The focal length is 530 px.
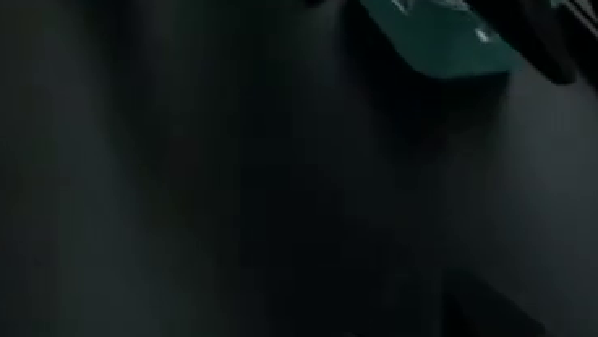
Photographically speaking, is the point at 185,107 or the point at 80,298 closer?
the point at 80,298

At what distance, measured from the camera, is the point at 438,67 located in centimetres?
32.4

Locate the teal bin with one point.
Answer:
(443, 34)

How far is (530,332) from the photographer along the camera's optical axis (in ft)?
0.23

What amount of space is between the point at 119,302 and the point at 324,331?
3.36 inches

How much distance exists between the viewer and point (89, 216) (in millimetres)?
255

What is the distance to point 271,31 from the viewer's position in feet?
1.21

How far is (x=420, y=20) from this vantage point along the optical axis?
0.997 ft

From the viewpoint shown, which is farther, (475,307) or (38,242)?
(38,242)

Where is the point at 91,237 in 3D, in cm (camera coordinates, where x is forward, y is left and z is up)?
(24.7, 9.0, -3.1)

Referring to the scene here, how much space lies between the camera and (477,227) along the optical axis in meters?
0.26

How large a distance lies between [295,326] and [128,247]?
0.272 feet

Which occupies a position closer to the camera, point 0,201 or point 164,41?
point 0,201

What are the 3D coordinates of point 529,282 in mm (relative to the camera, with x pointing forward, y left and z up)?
(242, -112, -55)

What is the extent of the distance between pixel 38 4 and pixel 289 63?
0.16 meters

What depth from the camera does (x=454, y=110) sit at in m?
0.33

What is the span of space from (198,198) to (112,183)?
4.1 cm

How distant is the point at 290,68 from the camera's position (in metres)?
0.34
